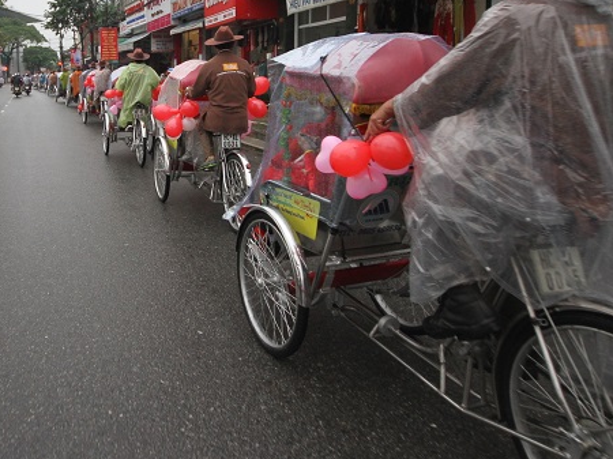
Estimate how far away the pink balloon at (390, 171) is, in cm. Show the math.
Opposite edges: (369, 166), (407, 172)
Actual size ≈ 15.9 cm
Size in the image = √((407 - 369)² + (172 - 166)²) = 38 px
Focal length ≈ 650 px
Depth = focal length × actual size / size in the image = 650 × 15.9 / 38 = 272.0 cm
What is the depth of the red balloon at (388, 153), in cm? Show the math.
Opposite edges: (370, 152), (411, 152)
Actual size ≈ 15.8 cm
Size in the image = 411 - 370 = 41 px
Depth = focal length × actual size / size in the image = 650 × 15.8 / 41 = 250.5 cm
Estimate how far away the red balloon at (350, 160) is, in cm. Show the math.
Opposite edges: (329, 157), (371, 157)
Actual size ≈ 16.6 cm
Size in the image = 371 - 329 = 42 px
Depth = focal length × actual size / size in the image = 650 × 16.6 / 42 = 256.9 cm
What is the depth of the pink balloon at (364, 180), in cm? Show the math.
Opposite edges: (347, 193), (384, 174)
Actual size ≈ 17.7 cm
Size in the image = √((384 - 347)² + (193 - 174)²) = 42 px
Depth = focal length × actual size / size in the image = 650 × 17.7 / 42 = 273.9 cm
